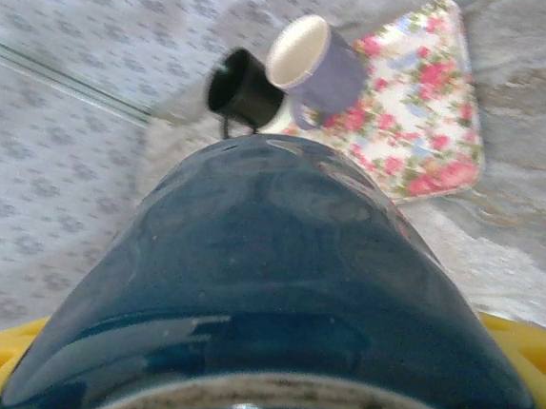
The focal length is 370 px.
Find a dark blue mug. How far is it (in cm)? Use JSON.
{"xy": [265, 287], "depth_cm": 5.8}
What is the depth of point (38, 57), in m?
0.74
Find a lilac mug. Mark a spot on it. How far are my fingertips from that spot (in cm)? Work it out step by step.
Where the fingertips would meet: pixel (263, 331), depth ≈ 9.3 cm
Lilac mug: pixel (327, 78), depth ≈ 39.4 cm
Ahead = object depth - fingertip depth = 39.4 - 9.3 = 30.1 cm
Right of the fingertips ≈ 7.1 cm
Down from the fingertips ≈ -15.5 cm
Distance = √(ahead² + right² + down²) = √(30.1² + 7.1² + (-15.5)²) = 34.6 cm
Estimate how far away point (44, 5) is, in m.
0.62
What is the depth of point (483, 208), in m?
0.32
